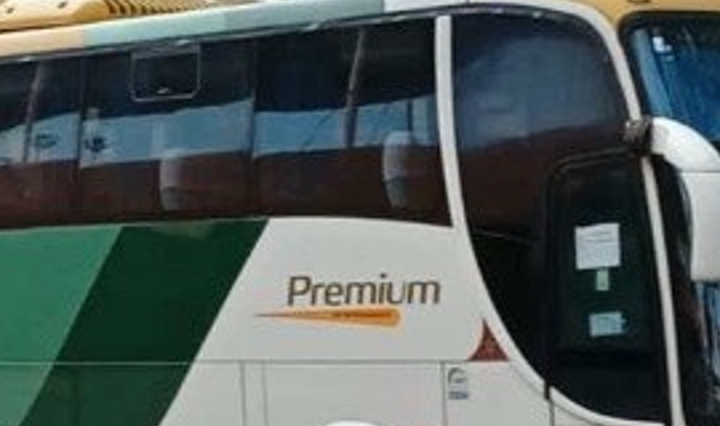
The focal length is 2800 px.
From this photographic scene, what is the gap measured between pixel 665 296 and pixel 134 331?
3.93 metres

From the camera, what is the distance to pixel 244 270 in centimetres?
1527

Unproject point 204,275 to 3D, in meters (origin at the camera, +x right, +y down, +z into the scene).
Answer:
(-0.86, 0.35, 15.49)

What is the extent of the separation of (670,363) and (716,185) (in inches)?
42.6

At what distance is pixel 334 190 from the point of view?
14.8m

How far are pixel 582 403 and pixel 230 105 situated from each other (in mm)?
3014

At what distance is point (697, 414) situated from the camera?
12959 mm

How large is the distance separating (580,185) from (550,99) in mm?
483

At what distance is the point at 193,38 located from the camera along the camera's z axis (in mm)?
15674

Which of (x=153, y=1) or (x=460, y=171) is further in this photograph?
(x=153, y=1)

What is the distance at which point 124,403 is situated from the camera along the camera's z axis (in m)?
16.0

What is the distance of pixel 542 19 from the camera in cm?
1380

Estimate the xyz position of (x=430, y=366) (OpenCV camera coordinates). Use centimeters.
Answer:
(36, 78, 1425)

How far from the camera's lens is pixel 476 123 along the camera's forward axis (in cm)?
1403

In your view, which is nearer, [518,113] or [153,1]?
[518,113]

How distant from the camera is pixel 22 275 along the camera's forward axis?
652 inches

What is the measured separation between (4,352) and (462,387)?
12.4 feet

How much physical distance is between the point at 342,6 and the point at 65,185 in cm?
230

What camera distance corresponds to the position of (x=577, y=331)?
13530 mm

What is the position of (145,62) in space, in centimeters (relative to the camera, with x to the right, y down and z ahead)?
(-122, -86, 1594)
